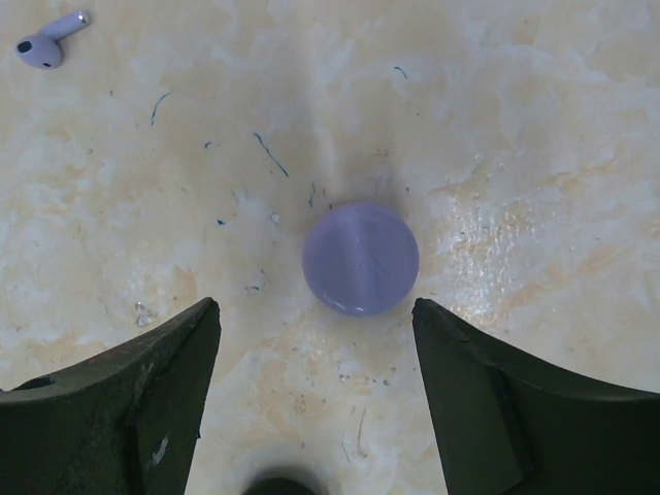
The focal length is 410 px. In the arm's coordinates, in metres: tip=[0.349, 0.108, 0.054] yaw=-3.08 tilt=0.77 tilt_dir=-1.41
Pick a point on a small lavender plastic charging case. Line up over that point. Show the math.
Small lavender plastic charging case: pixel (361, 253)
Going straight down, the gripper lands at: (326, 291)
Error right in the image: about 0.014 m
Error up in the image: about 0.017 m
Image right, in the arm's axes = (cos(yaw), sin(yaw)) = (cos(-3.08), sin(-3.08)) = (-0.998, -0.062)
Image up, in the arm's axes = (-sin(yaw), cos(yaw)) = (0.062, -0.998)
Move = error right * image right + error up * image up = 0.014 * (-0.998, -0.062) + 0.017 * (0.062, -0.998) = (-0.013, -0.018) m
New position = tip + move = (0.349, 0.108) + (-0.013, -0.018) = (0.336, 0.090) m
Length of the move = sqrt((-0.013)^2 + (-0.018)^2) = 0.022 m
Lined up to begin with (within 0.02 m)? 0.022 >= 0.02, so no
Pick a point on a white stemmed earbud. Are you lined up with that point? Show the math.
White stemmed earbud: pixel (37, 51)
Going straight down, the gripper lands at: (326, 291)
Error right in the image: about -0.122 m
Error up in the image: about 0.101 m
Image right, in the arm's axes = (cos(yaw), sin(yaw)) = (cos(-3.08), sin(-3.08)) = (-0.998, -0.062)
Image up, in the arm's axes = (-sin(yaw), cos(yaw)) = (0.062, -0.998)
Move = error right * image right + error up * image up = -0.122 * (-0.998, -0.062) + 0.101 * (0.062, -0.998) = (0.128, -0.093) m
New position = tip + move = (0.349, 0.108) + (0.128, -0.093) = (0.477, 0.015) m
Length of the move = sqrt(0.128^2 + (-0.093)^2) = 0.158 m
Lined up (within 0.02 m)? 0.158 >= 0.02, so no
